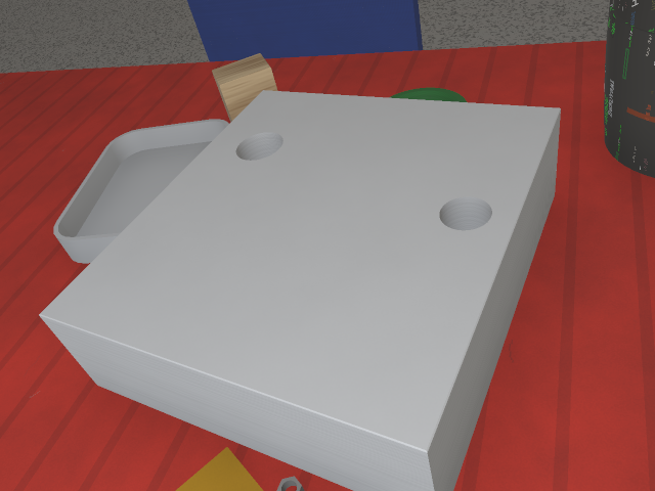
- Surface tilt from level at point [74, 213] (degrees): 89
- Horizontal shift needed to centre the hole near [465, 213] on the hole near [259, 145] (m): 0.139
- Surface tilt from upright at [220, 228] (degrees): 90
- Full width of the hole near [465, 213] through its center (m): 0.024
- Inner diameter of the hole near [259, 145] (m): 0.029
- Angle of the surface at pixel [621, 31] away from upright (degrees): 1
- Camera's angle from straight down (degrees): 49
